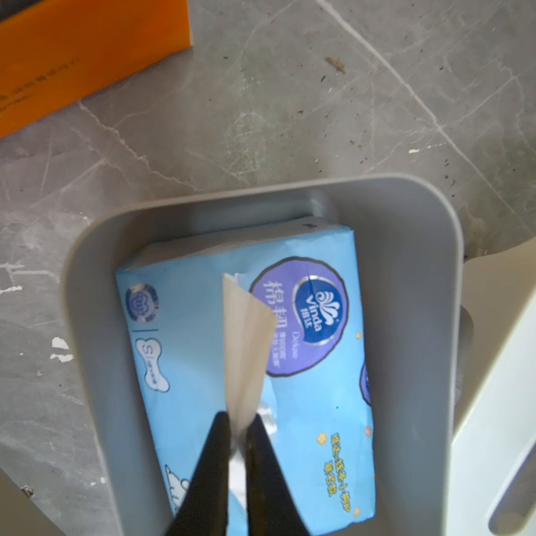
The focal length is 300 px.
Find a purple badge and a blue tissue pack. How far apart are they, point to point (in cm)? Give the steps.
Purple badge: pixel (300, 287), depth ≈ 11.6 cm
Blue tissue pack: pixel (291, 261), depth ≈ 11.5 cm
Gap in the image plane ≈ 1.0 cm
Depth gap = 11.6 - 11.5 = 0.1 cm
Straight-line distance = sqrt(gap in the image plane^2 + depth gap^2) = sqrt(1.0^2 + 0.1^2) = 1.0 cm
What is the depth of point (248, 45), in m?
0.153
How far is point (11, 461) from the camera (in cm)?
19.0
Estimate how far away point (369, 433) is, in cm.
13.4
